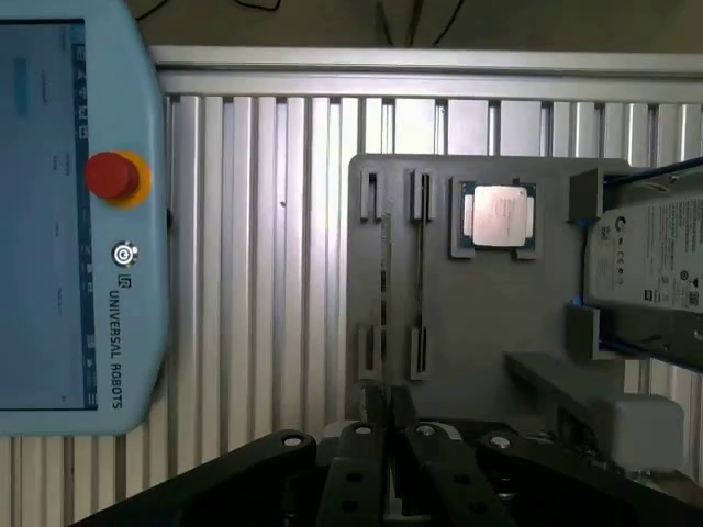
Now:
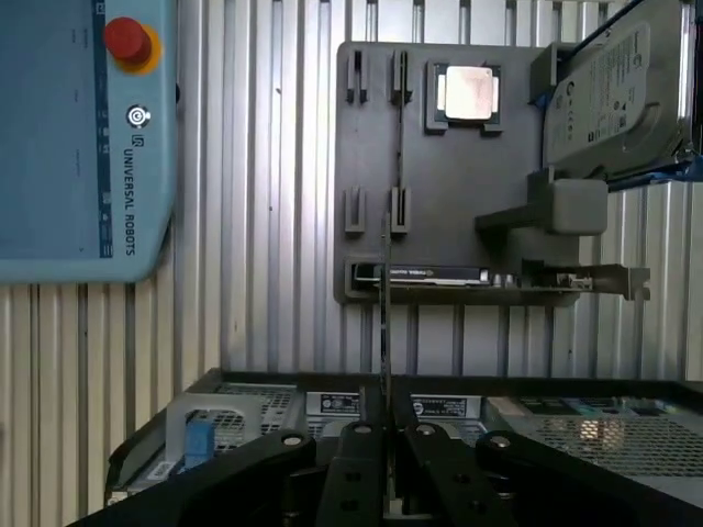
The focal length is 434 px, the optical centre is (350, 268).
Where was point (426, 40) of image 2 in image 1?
[450, 147]
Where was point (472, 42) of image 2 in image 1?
[503, 149]
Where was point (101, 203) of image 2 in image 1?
[85, 347]
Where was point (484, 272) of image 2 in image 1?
hidden
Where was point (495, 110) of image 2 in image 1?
[530, 235]
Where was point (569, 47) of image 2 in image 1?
[618, 172]
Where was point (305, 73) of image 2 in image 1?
[313, 186]
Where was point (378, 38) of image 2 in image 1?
[395, 146]
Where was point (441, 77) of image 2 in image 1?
[467, 198]
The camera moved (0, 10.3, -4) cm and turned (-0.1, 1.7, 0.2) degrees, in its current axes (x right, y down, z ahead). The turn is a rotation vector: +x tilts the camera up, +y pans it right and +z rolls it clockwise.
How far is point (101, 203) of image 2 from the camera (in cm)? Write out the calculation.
Match in image 1: (85, 347)
Lens distortion: small
Without the rotation = (85, 347) rotated by (0.1, -1.7, -0.2) degrees = (67, 349)
Parallax in y = 349 - 203 = 146 px
Pixels from centre = 349 - 268 = 81 px
Depth = (focal length * move down - pixels from centre * move ahead) / parallax = (434 * 10.3 - 81 * (-4)) / 146 = (4470.2 - (-324)) / 146 = 4794.2 / 146 = 32.8 cm
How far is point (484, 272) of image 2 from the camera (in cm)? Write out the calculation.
Match in image 1: hidden, so can't triangulate
Estimated depth ~ 29.1 cm
